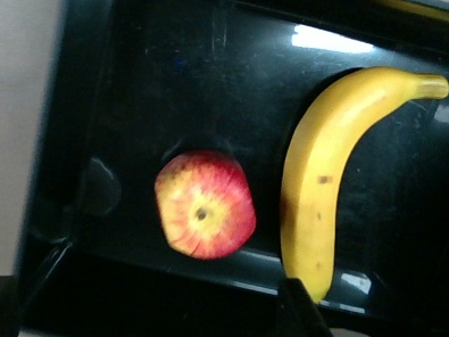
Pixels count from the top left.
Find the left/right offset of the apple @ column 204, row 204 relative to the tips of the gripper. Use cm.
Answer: 2.8 centimeters to the right
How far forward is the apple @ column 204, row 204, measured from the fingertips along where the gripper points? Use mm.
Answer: approx. 116 millimeters
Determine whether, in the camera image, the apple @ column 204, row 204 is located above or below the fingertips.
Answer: above
